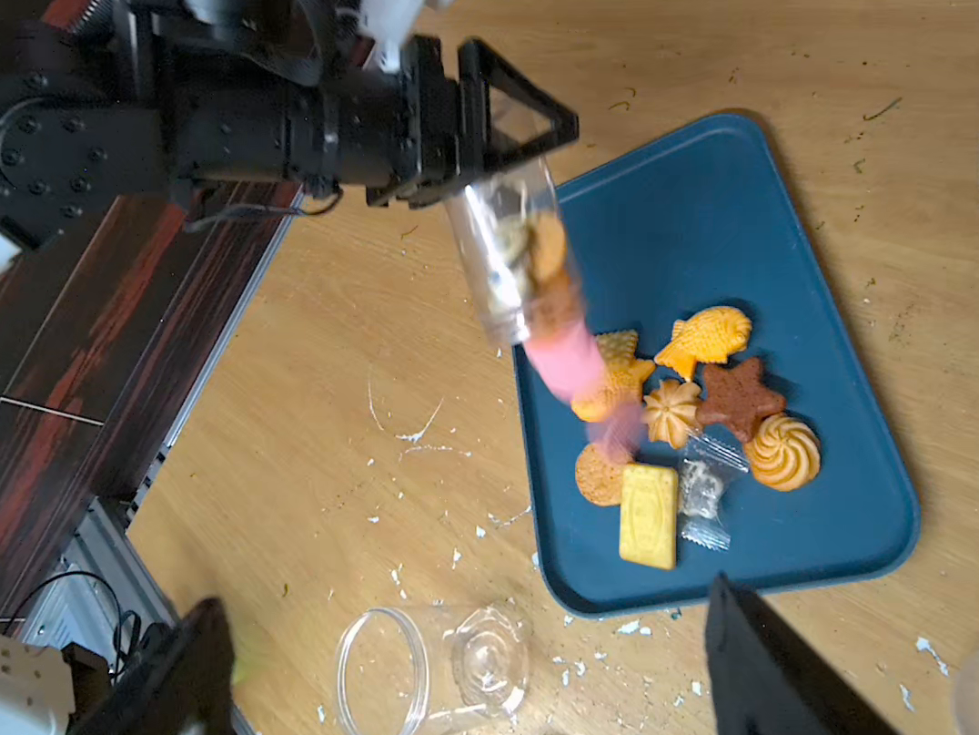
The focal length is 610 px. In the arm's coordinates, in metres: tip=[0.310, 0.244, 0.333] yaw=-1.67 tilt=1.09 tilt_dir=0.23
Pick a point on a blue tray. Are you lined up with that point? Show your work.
Blue tray: pixel (684, 229)
Spot straight below the gripper: (779, 660)
Error right in the image ≈ -0.003 m
Error up in the image ≈ 0.260 m
Image right, in the arm's axes = (cos(yaw), sin(yaw)) = (cos(-1.67), sin(-1.67)) = (-0.099, -0.995)
Image up, in the arm's axes = (-sin(yaw), cos(yaw)) = (0.995, -0.099)
Move = error right · image right + error up · image up = -0.003 · (-0.099, -0.995) + 0.260 · (0.995, -0.099) = (0.259, -0.023) m
Target = tip + move = (0.310, 0.244) + (0.259, -0.023) = (0.569, 0.221) m
Length of the move = √(0.259² + (-0.023)²) = 0.260 m
Lined up (within 0.02 m)? 0.260 ≥ 0.02, so no
